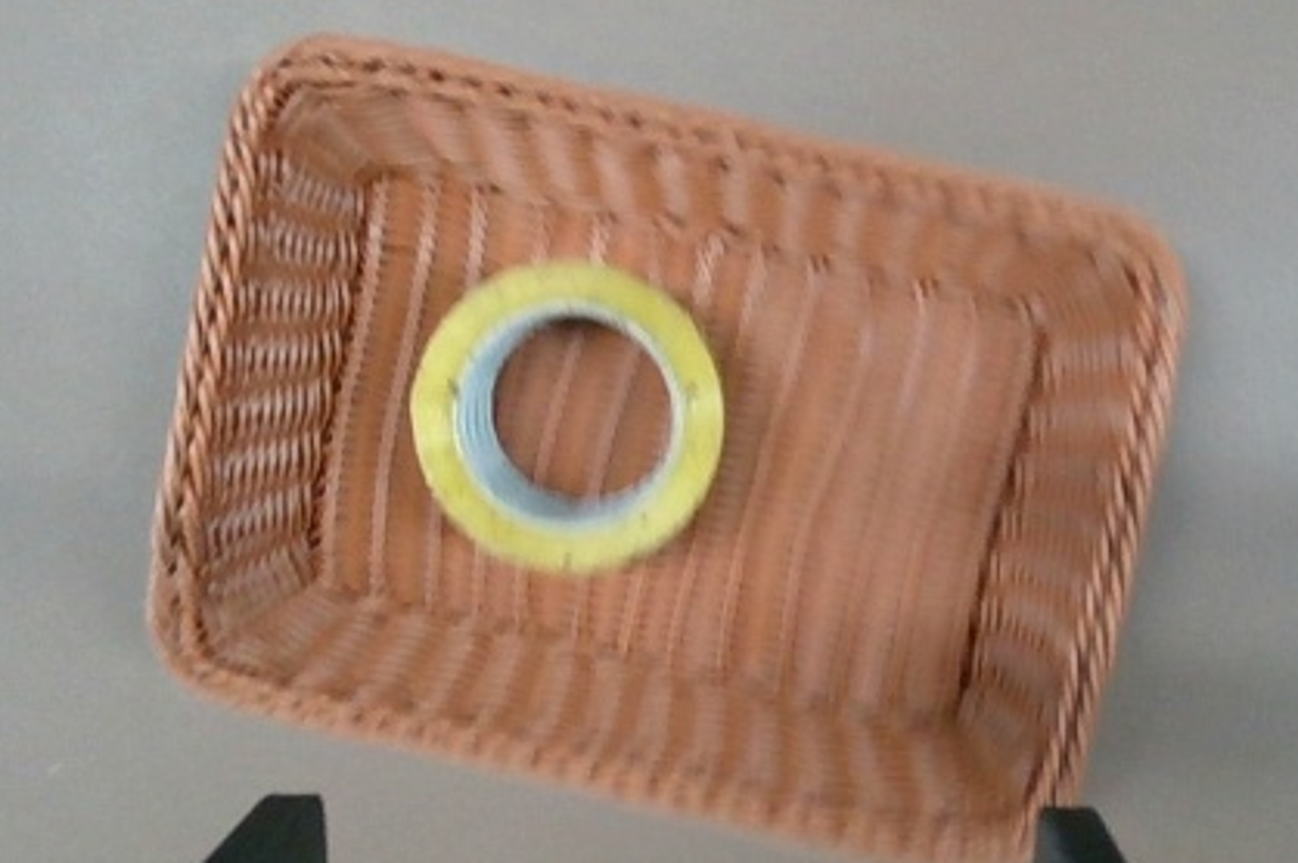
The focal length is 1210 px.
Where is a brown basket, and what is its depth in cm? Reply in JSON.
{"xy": [861, 659], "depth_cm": 48.8}
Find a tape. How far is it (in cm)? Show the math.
Position in the image: (517, 519)
Edge pixels: (411, 419), (721, 419)
Apparent span = 721 - 411 = 310 px
Actual span ~ 11.1 cm
Distance = focal length * actual span / apparent span = 1210 * 11.1 / 310 = 43.3 cm
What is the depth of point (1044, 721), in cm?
43.9
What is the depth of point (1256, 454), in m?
0.49
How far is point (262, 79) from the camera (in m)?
0.42
